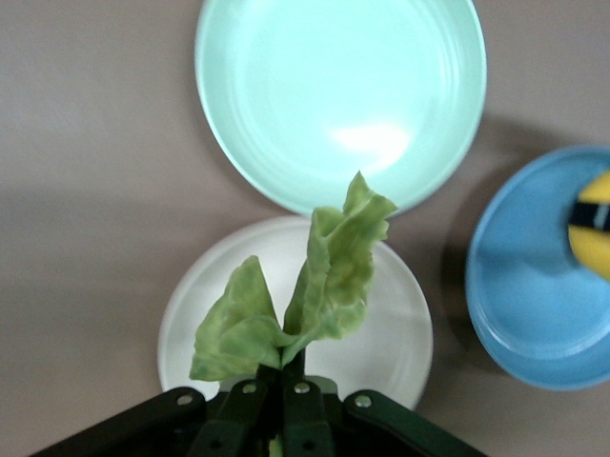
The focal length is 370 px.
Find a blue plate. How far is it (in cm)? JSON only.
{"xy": [538, 307], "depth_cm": 30.9}
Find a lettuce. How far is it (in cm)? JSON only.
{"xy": [240, 337], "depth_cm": 13.7}
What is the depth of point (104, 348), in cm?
26.7
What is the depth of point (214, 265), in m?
0.25
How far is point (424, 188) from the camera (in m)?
0.26
